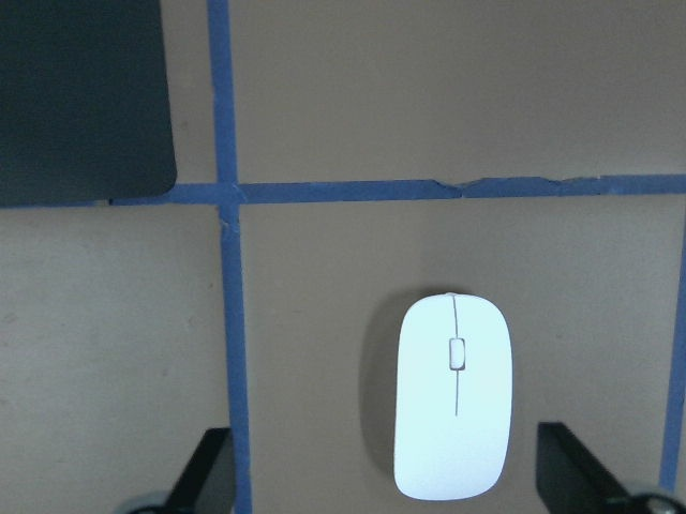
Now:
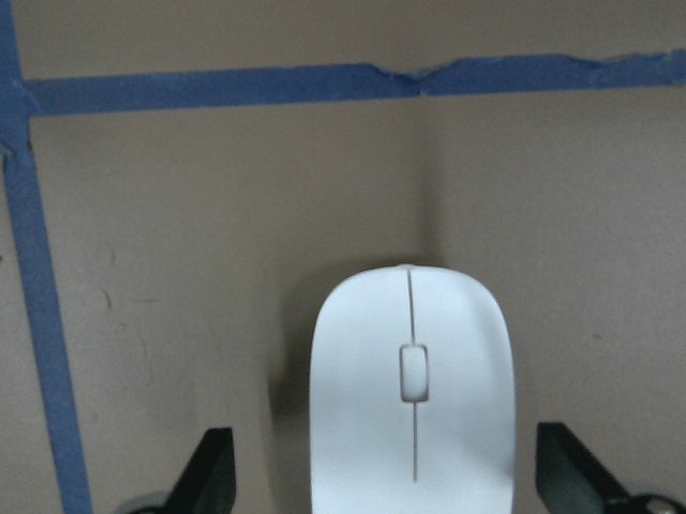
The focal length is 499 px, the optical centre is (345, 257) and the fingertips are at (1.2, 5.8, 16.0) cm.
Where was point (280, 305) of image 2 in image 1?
[374, 314]
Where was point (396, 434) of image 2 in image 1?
[446, 389]
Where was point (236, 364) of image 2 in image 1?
[345, 349]
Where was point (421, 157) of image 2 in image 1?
[460, 232]
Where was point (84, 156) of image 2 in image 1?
[268, 227]
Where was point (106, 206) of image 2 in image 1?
[278, 255]
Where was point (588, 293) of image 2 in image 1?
[554, 311]
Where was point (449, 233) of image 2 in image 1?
[474, 275]
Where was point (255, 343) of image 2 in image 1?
[358, 336]
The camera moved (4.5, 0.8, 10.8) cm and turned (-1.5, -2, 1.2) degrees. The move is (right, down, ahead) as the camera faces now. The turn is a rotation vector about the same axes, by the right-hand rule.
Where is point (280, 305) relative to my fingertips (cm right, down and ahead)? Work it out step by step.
In image 1: (374, 314)
Lens distortion: small
Without the rotation = (374, 314) rotated by (1.5, 2, -1.2) degrees = (392, 300)
Parallax in x = 392 - 280 = 112 px
Pixels from centre = 392 - 345 = 47 px
Depth = (focal length × move right - pixels from centre × move ahead) / parallax = (499 × 4.5 - 47 × 10.8) / 112 = (2245.5 - 507.6) / 112 = 1737.9 / 112 = 15.5 cm
Right of the camera = (x - centre x) × depth / focal length = (280 - 345) × 15.5 / 499 = -2.0 cm
Down from the camera = (y - centre y) × depth / focal length = (305 - 257) × 15.5 / 499 = 1.5 cm
Offset = (right, down, depth) - fingertips = (-2.0, 1.5, 15.5) - (1.2, 5.8, 16.0) = (-3.2, -4.3, -0.5) cm
Between the fingers? no
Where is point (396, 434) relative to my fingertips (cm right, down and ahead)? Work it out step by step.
In image 1: (446, 389)
Lens distortion: small
Without the rotation = (446, 389) rotated by (1.5, 2, -1.2) degrees = (466, 374)
Parallax in x = 466 - 396 = 70 px
Pixels from centre = 466 - 345 = 121 px
Depth = (focal length × move right - pixels from centre × move ahead) / parallax = (499 × 4.5 - 121 × 10.8) / 70 = (2245.5 - 1306.8) / 70 = 938.7 / 70 = 13.4 cm
Right of the camera = (x - centre x) × depth / focal length = (396 - 345) × 13.4 / 499 = 1.4 cm
Down from the camera = (y - centre y) × depth / focal length = (434 - 257) × 13.4 / 499 = 4.8 cm
Offset = (right, down, depth) - fingertips = (1.4, 4.8, 13.4) - (1.2, 5.8, 16.0) = (0.2, -1.0, -2.6) cm
Between the fingers? maybe
